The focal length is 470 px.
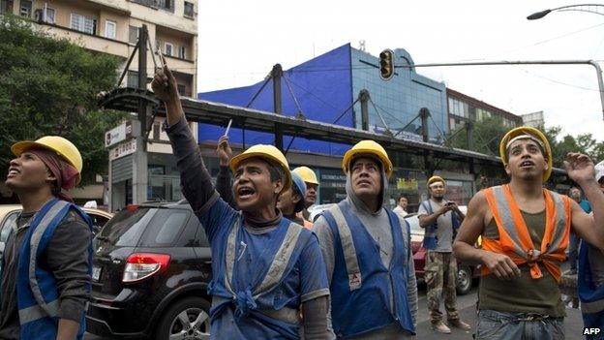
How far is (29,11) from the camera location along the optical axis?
26.9 m

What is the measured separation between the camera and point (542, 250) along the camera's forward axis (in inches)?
93.7

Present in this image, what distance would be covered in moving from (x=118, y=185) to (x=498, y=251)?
11011 mm

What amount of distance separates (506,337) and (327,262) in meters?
0.97

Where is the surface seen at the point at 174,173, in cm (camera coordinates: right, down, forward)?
(-561, 17, 2056)

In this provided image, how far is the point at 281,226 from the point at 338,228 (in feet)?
1.93

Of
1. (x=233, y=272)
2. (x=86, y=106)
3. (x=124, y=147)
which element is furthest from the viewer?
(x=86, y=106)

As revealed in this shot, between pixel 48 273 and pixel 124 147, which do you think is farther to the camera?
pixel 124 147

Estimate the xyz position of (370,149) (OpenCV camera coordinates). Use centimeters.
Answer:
(41, -12, 283)

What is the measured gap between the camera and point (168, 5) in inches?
1271

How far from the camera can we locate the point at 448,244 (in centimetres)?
625

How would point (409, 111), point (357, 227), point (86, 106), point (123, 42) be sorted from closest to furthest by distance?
point (357, 227)
point (86, 106)
point (123, 42)
point (409, 111)

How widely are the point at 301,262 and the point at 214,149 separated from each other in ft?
76.9

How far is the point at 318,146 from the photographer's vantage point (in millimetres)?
28172

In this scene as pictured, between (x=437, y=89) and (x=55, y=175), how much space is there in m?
40.7

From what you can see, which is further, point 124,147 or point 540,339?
point 124,147

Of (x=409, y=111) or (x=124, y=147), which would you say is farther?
(x=409, y=111)

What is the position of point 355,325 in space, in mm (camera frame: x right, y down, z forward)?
(290, 840, 2514)

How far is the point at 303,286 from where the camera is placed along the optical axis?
6.61ft

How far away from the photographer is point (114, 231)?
16.9 ft

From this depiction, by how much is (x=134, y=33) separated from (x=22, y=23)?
34.9 feet

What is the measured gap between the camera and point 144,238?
482cm

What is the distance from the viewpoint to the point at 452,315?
6.12 metres
